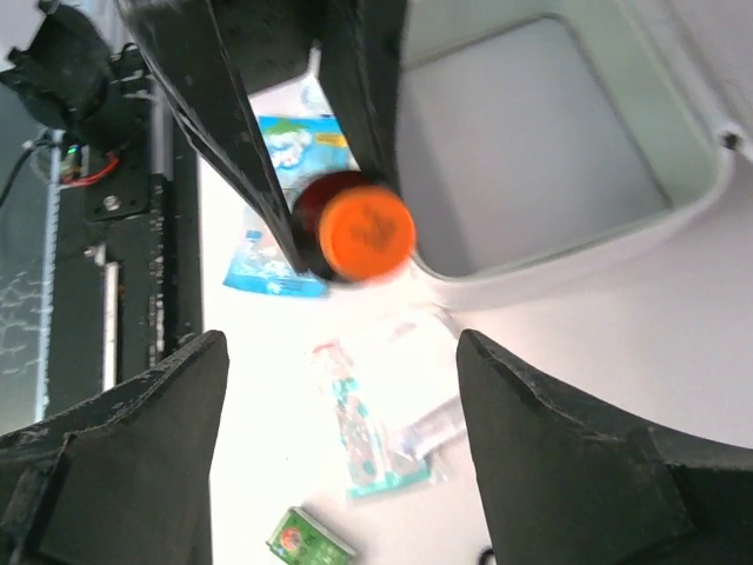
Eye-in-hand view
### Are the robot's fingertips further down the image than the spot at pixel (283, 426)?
No.

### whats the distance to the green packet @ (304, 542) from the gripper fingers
290mm.

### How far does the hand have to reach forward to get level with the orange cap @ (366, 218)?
33mm.

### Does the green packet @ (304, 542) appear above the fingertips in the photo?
No.

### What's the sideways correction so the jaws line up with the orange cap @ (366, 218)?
8mm to the right.

